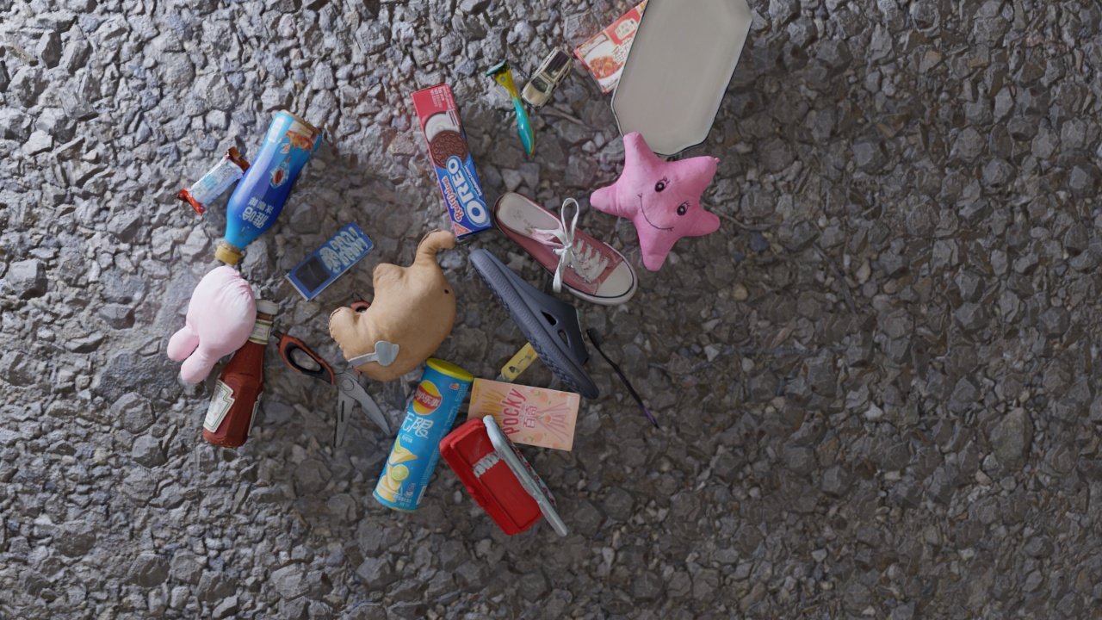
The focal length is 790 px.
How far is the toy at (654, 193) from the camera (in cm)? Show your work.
Edges: (645, 141), (646, 268)
Physical size across the line of sight ≈ 18.1 cm
Size in pixels = sqrt((646 - 645)^2 + (268 - 141)^2) = 127 px
Distance = focal length * physical size / size in pixels = 790 * 18.1 / 127 = 112.6 cm
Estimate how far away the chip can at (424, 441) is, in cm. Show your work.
Edges: (453, 363), (393, 509)
Physical size across the line of sight ≈ 22.4 cm
Size in pixels = sqrt((453 - 393)^2 + (509 - 363)^2) = 158 px
Distance = focal length * physical size / size in pixels = 790 * 22.4 / 158 = 112.0 cm
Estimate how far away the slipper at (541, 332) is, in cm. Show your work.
Edges: (483, 248), (592, 399)
Physical size across the line of sight ≈ 25.9 cm
Size in pixels = sqrt((592 - 483)^2 + (399 - 248)^2) = 186 px
Distance = focal length * physical size / size in pixels = 790 * 25.9 / 186 = 110.0 cm
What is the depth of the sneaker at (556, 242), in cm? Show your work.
Edges: (515, 192), (615, 305)
Physical size across the line of sight ≈ 21.2 cm
Size in pixels = sqrt((615 - 515)^2 + (305 - 192)^2) = 151 px
Distance = focal length * physical size / size in pixels = 790 * 21.2 / 151 = 110.9 cm
